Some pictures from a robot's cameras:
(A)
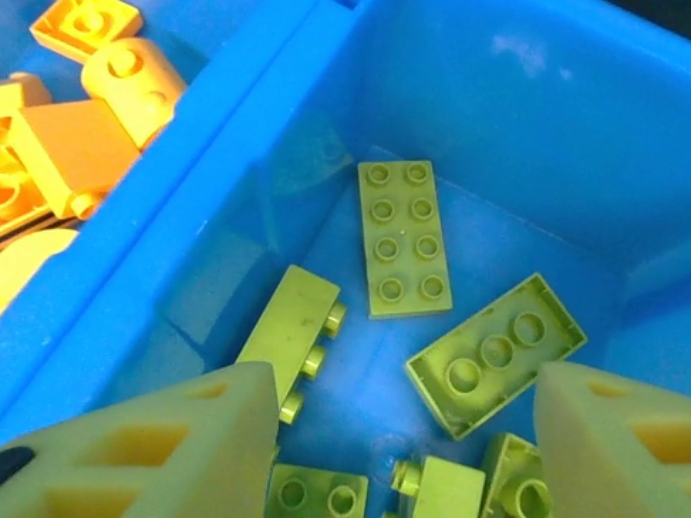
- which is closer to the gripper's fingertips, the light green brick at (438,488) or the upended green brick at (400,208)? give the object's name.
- The light green brick.
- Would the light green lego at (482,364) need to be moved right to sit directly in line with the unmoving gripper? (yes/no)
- No.
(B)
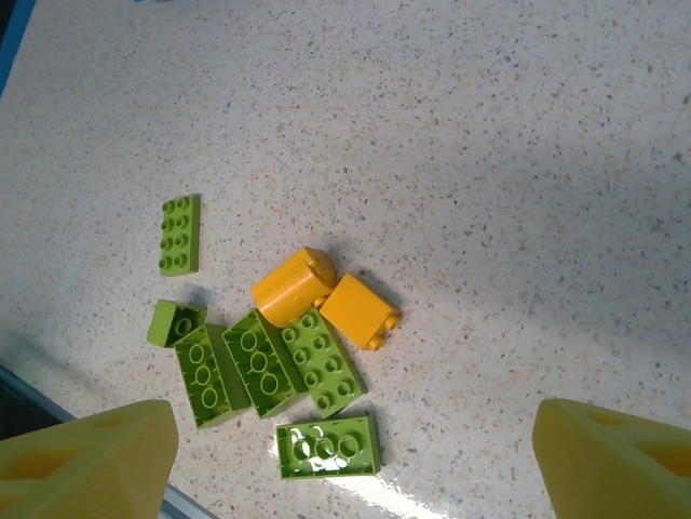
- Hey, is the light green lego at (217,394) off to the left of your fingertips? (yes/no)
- Yes.
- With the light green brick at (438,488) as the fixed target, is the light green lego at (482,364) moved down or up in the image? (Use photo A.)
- Down.
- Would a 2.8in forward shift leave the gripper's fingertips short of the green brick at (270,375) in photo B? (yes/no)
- Yes.
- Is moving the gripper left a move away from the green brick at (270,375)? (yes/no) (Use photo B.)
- No.
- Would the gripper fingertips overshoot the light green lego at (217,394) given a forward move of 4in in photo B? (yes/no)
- No.
